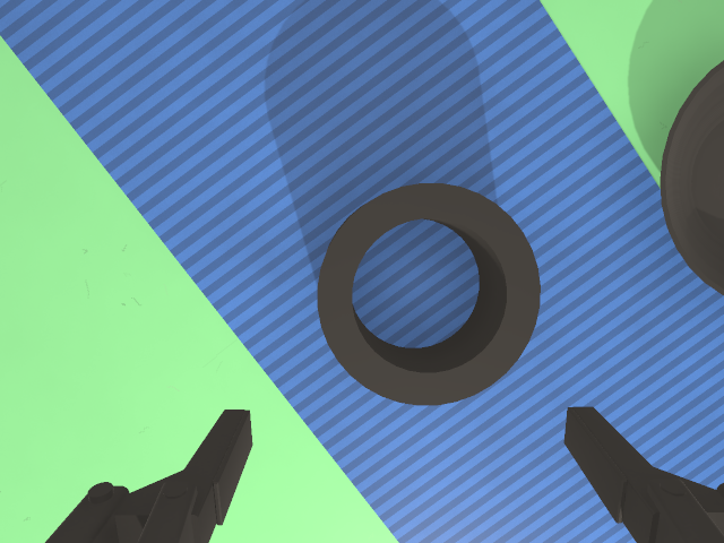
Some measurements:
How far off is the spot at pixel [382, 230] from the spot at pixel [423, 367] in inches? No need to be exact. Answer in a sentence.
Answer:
Going straight from the spot at pixel [423, 367] to the spot at pixel [382, 230] covers 3 in.
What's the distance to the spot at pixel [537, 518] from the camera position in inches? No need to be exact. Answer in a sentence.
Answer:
The image puts the spot at pixel [537, 518] at a depth of 12 in.
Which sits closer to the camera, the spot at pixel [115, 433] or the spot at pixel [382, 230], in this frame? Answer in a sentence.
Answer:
When the spot at pixel [115, 433] and the spot at pixel [382, 230] are compared by distance to the camera, the closer is the spot at pixel [382, 230].
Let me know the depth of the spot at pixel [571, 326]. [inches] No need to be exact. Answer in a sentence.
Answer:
In this image, the depth of the spot at pixel [571, 326] is roughly 12 in.
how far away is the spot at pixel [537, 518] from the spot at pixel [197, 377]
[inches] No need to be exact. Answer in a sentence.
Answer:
The spot at pixel [197, 377] and the spot at pixel [537, 518] are 9 in apart.
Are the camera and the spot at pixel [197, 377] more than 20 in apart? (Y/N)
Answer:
N.
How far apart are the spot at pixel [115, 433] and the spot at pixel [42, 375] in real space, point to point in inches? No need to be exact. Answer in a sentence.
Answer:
Between the spot at pixel [115, 433] and the spot at pixel [42, 375], the distance is 2 in.
